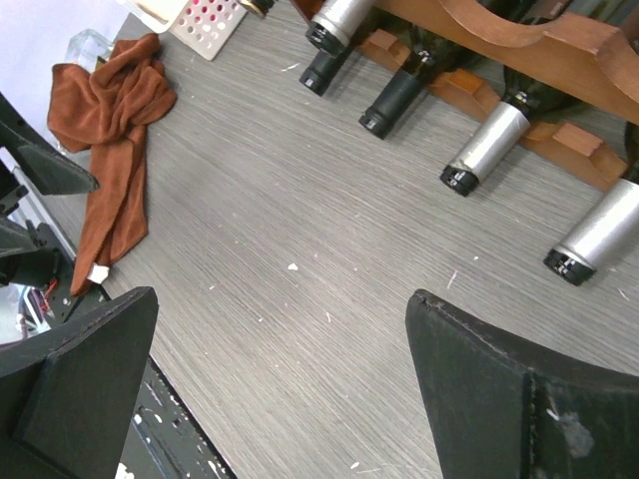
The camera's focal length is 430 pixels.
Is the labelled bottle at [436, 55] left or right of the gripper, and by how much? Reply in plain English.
It comes to 0.127 meters to the right.
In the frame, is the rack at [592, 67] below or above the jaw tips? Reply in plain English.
In the frame, the rack at [592, 67] is above the jaw tips.
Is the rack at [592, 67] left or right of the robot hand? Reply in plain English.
Right, no doubt.
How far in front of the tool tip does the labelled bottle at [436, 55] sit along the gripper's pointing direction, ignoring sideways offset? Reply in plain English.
The labelled bottle at [436, 55]: 0.263 meters.
